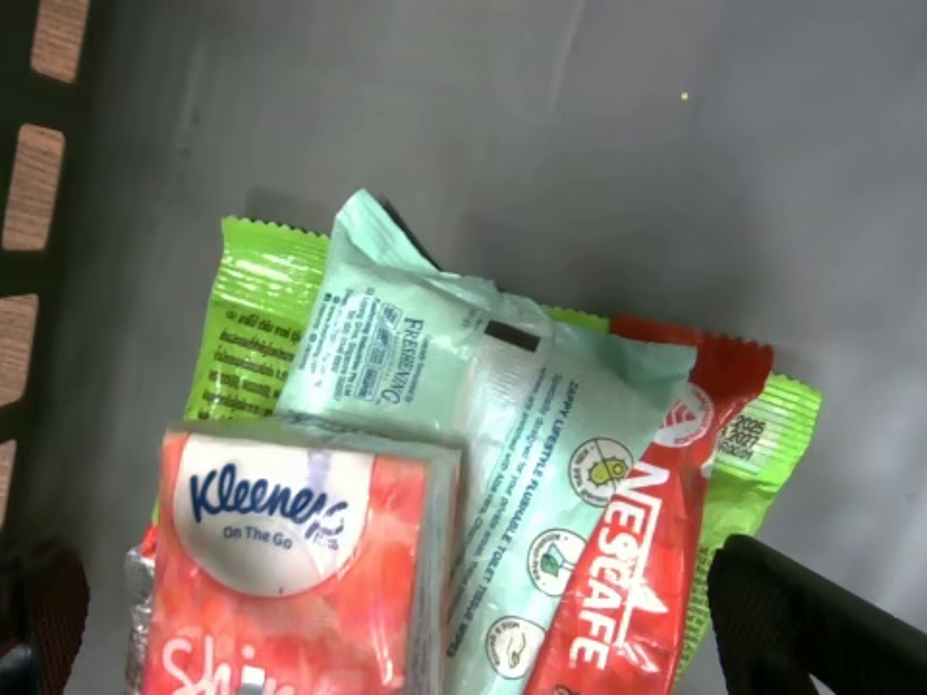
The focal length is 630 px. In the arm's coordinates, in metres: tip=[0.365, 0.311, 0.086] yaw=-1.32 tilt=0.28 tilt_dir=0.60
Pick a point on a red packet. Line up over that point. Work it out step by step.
Red packet: at (613, 645)
Where the gripper would land: (403, 532)
Gap right in the picture ~ 0.043 m
Gap up in the picture ~ -0.035 m
Picture right, in the arm's axes = (cos(yaw), sin(yaw)) = (cos(-1.32), sin(-1.32)) = (0.248, -0.969)
Picture up, in the arm's axes = (-sin(yaw), cos(yaw)) = (0.969, 0.248)
Move = gap right * picture right + gap up * picture up = 0.043 * (0.248, -0.969) + (-0.035) * (0.969, 0.248) = (-0.023, -0.050) m
New position = tip + move = (0.365, 0.311) + (-0.023, -0.050) = (0.342, 0.261) m
Distance to move = sqrt((-0.023)**2 + (-0.050)**2) = 0.055 m
Lined up before the move (within 0.02 m)? 0.055 >= 0.02, so no
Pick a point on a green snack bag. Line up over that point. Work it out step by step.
Green snack bag: at (767, 435)
Where the gripper would land: (403, 532)
Gap right in the picture ~ 0.082 m
Gap up in the picture ~ 0.005 m
Picture right, in the arm's axes = (cos(yaw), sin(yaw)) = (cos(-1.32), sin(-1.32)) = (0.248, -0.969)
Picture up, in the arm's axes = (-sin(yaw), cos(yaw)) = (0.969, 0.248)
Move = gap right * picture right + gap up * picture up = 0.082 * (0.248, -0.969) + 0.005 * (0.969, 0.248) = (0.025, -0.078) m
New position = tip + move = (0.365, 0.311) + (0.025, -0.078) = (0.390, 0.233) m
Distance to move = sqrt(0.025**2 + (-0.078)**2) = 0.082 m
Lined up before the move (within 0.02 m)? 0.082 >= 0.02, so no
